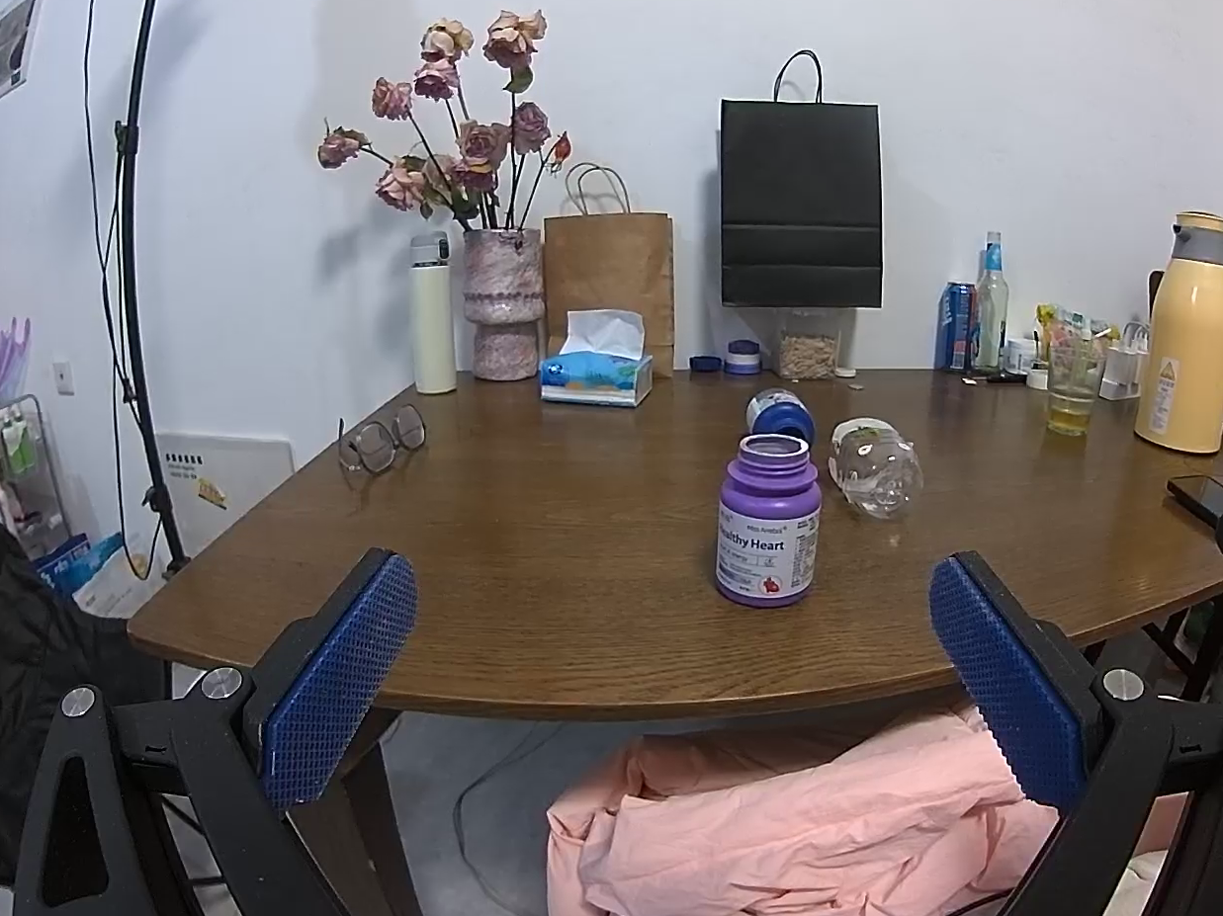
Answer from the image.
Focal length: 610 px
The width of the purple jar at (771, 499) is 5.8 centimeters.
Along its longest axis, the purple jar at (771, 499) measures 10.6 centimeters.
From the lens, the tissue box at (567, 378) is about 80.2 centimeters away.
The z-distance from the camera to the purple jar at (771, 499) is 34.5 centimeters.
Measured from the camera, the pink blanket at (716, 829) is 26.4 centimeters away.
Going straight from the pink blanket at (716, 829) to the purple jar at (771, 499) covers 19.6 centimeters.
